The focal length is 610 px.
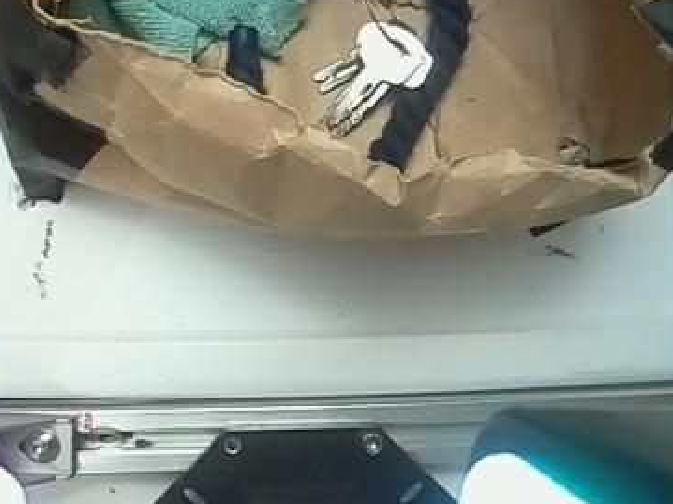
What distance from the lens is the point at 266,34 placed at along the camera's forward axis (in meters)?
0.28

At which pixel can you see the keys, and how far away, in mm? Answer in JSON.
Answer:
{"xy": [377, 69], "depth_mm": 291}

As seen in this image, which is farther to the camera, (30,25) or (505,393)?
(505,393)

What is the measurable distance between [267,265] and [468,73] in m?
0.13

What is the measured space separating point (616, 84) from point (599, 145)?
1.08 inches

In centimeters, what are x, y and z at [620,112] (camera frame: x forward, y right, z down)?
(28.0, 12.1, -6.0)

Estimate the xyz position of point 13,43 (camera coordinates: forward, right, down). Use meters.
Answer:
(0.164, -0.093, -0.062)

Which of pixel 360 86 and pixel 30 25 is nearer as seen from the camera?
pixel 30 25

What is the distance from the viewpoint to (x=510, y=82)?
12.06 inches

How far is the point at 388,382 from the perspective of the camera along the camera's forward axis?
290 mm

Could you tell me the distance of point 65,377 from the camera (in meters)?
0.26

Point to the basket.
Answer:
(193, 132)

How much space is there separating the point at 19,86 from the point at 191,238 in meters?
0.12

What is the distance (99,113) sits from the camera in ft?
0.59

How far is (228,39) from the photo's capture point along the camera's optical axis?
271 mm

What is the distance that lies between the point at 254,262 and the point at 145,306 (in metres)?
0.06

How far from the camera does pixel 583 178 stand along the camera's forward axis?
19.6cm

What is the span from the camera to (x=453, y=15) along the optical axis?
0.29 meters
